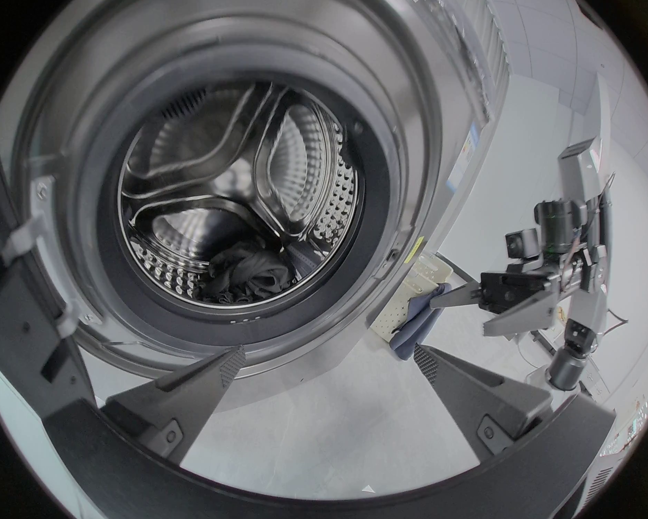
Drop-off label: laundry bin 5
For this image, determine the depth of the basket at (416,290). [mm]
582 mm
The basket at (416,290) to the drum at (235,199), how far, in mm?
618 mm
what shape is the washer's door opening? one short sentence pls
The door opening is round.
Looking at this photo, what's the depth of point (343,318), in mm?
308 mm
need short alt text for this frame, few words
Gripper view of an open washing machine
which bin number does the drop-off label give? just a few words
Bin 5
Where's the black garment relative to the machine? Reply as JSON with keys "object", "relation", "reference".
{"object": "black garment", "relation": "in", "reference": "washing machine drum"}
